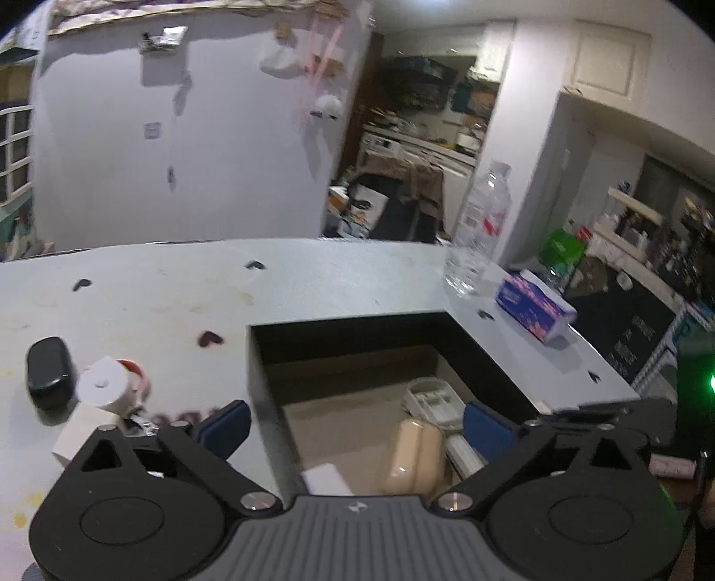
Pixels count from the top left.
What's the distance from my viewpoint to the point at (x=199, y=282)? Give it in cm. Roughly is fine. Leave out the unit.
39

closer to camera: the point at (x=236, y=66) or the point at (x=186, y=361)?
point at (x=186, y=361)

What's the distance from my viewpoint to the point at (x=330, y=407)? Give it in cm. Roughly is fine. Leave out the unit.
28

